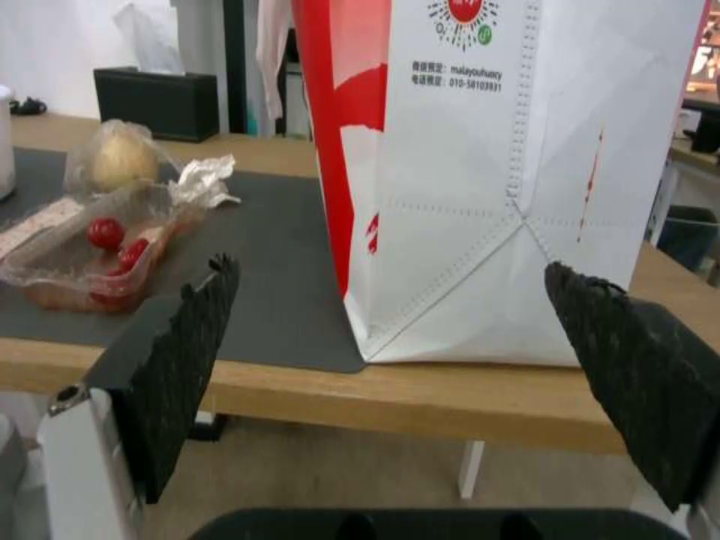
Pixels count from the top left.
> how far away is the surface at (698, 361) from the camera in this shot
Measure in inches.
3.0 in.
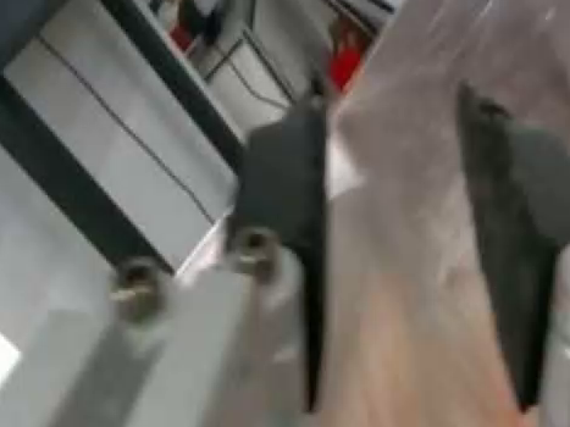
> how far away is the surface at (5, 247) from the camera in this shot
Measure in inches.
33.6 in.
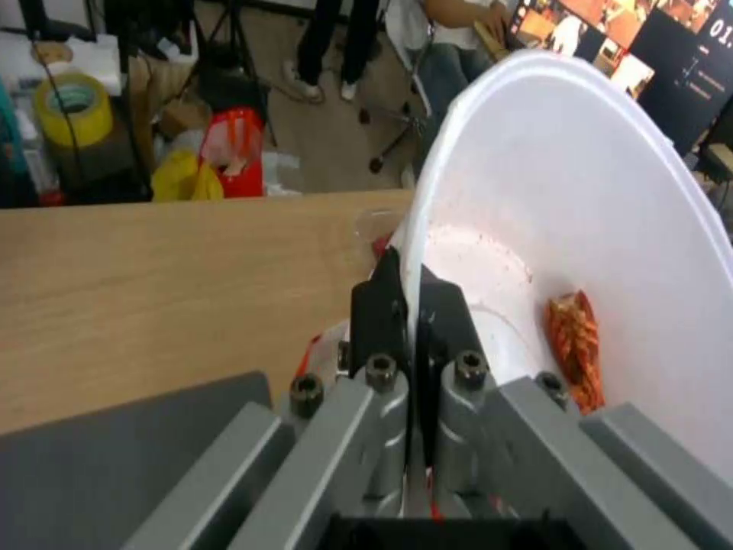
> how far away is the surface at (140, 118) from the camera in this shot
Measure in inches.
55.0 in.
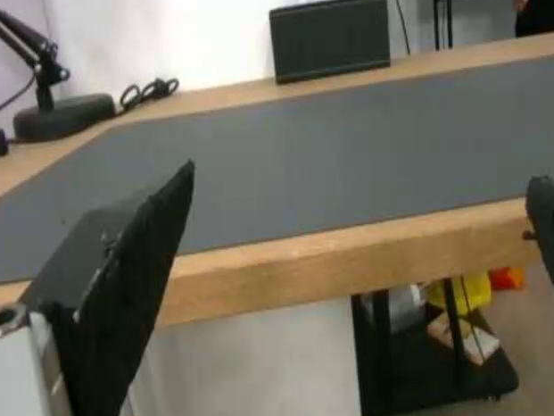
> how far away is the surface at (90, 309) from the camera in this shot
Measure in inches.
3.4 in.
